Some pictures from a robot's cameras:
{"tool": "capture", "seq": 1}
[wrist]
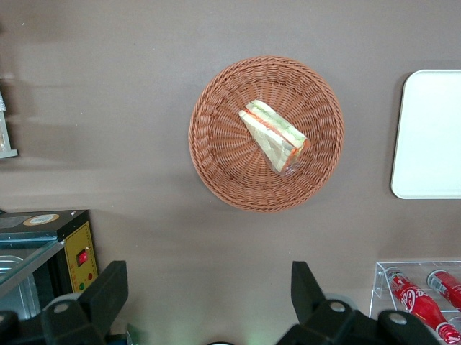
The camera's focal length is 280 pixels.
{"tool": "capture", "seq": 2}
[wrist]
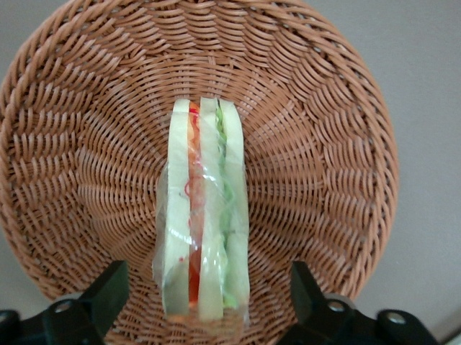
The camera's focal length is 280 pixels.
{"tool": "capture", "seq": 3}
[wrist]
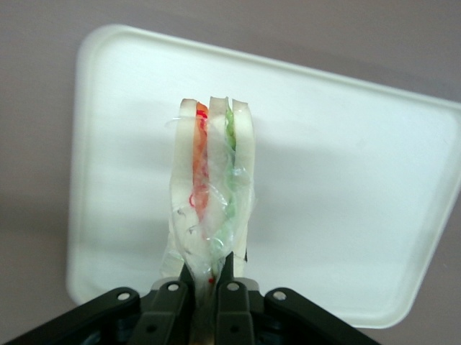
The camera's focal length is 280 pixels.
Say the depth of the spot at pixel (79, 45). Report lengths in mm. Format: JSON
{"answer_mm": 224}
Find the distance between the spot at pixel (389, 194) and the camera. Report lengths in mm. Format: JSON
{"answer_mm": 291}
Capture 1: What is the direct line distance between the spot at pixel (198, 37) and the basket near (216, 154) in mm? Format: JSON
{"answer_mm": 229}
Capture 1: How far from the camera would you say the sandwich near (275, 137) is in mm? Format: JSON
{"answer_mm": 472}
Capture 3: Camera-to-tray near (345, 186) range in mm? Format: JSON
{"answer_mm": 283}
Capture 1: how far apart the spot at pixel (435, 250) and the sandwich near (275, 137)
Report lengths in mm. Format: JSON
{"answer_mm": 489}
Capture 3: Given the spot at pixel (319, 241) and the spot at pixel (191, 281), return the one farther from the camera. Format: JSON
{"answer": "spot at pixel (319, 241)"}
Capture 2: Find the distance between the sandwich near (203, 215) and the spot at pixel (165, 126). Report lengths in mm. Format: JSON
{"answer_mm": 111}
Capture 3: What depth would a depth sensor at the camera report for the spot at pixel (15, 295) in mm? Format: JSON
{"answer_mm": 270}
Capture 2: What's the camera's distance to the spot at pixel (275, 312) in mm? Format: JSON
{"answer_mm": 235}
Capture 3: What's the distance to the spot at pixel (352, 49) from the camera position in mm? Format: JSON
{"answer_mm": 252}
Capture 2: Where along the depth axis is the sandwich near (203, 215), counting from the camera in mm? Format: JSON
{"answer_mm": 150}
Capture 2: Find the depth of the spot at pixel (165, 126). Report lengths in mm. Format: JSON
{"answer_mm": 233}
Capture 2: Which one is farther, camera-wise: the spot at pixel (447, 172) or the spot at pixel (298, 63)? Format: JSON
{"answer": "spot at pixel (447, 172)"}
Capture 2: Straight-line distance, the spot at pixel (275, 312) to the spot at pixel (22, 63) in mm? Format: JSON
{"answer_mm": 264}
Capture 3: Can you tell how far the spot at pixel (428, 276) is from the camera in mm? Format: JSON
{"answer_mm": 327}
